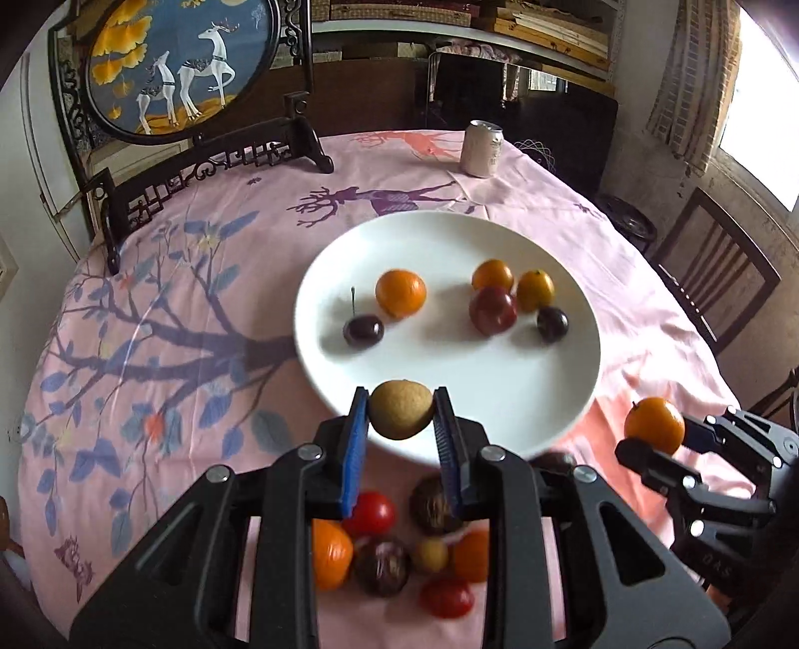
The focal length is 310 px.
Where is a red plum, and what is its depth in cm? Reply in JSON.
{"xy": [492, 310], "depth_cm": 22.9}
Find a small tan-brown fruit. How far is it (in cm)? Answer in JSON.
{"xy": [400, 409], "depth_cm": 11.0}
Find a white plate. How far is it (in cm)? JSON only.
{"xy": [499, 399], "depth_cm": 21.6}
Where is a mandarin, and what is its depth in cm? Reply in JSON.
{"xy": [400, 292], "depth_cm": 23.2}
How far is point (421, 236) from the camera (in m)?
0.310
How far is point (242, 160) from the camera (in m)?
0.404
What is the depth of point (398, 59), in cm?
81.8
